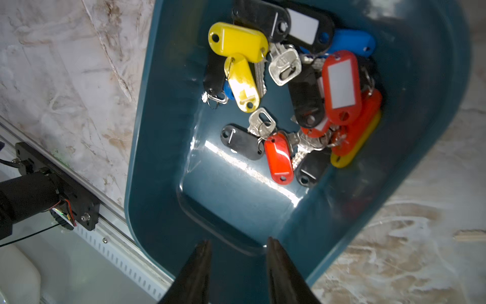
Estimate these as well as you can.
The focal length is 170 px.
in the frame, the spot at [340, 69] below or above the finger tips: above
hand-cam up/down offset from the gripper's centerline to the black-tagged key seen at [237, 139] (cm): up by 2.0
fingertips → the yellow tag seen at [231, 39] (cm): 13.9
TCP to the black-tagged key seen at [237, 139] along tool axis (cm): 9.8
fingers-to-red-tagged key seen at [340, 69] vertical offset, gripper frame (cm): up by 8.3
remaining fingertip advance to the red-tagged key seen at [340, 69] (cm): 6.7
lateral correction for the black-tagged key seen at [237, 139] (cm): left by 0.4
